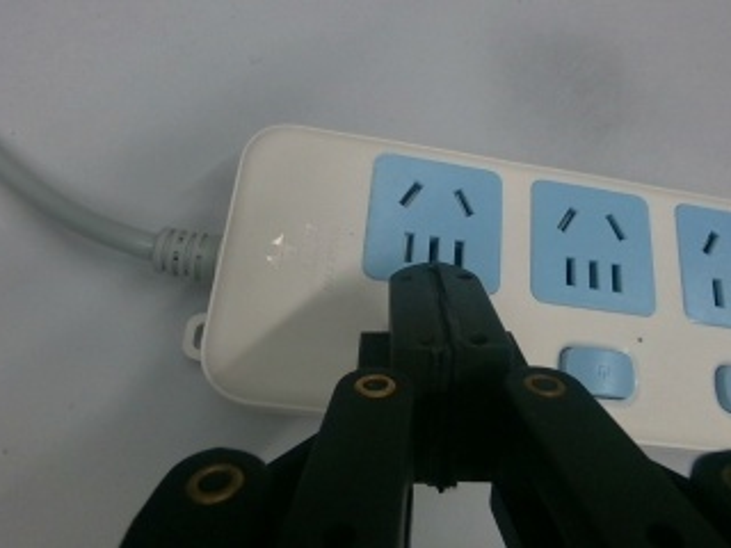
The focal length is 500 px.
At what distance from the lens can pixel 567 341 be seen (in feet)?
0.39

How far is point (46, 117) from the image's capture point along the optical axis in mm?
152

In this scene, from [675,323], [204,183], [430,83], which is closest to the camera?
[675,323]

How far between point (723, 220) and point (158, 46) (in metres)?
0.18

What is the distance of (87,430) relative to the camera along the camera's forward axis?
129 mm

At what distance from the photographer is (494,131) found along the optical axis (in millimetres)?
170

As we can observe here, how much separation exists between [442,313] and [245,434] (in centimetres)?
7.5

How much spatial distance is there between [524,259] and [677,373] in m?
0.05

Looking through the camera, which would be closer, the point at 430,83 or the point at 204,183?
the point at 204,183

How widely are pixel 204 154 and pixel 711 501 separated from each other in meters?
0.15

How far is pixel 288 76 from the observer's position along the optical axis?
167 millimetres

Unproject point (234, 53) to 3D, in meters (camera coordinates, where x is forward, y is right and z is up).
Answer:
(0.167, -0.044, 0.074)

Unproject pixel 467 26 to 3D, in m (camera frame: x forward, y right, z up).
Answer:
(0.182, 0.038, 0.092)

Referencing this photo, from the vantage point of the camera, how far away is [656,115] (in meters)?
0.18

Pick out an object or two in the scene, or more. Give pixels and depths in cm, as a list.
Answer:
- button [597,371]: 11.7 cm

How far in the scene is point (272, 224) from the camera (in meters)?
0.12

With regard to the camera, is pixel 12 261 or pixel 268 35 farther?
pixel 268 35

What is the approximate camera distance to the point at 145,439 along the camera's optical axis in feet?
0.43
